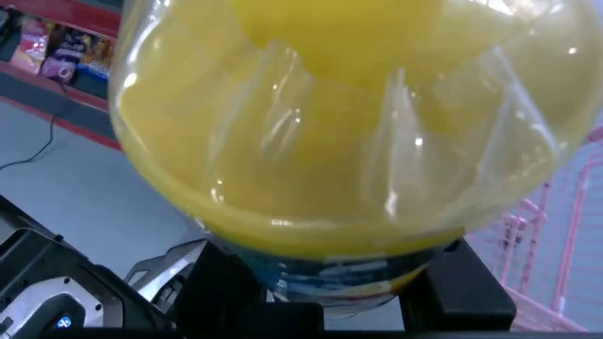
### Identify the one closer to the camera: pixel (41, 63) or pixel (33, 137).
Pixel (41, 63)

### how far pixel (64, 215) from pixel (51, 303)
119 cm

### What's the depth to pixel (51, 303)?
40 cm

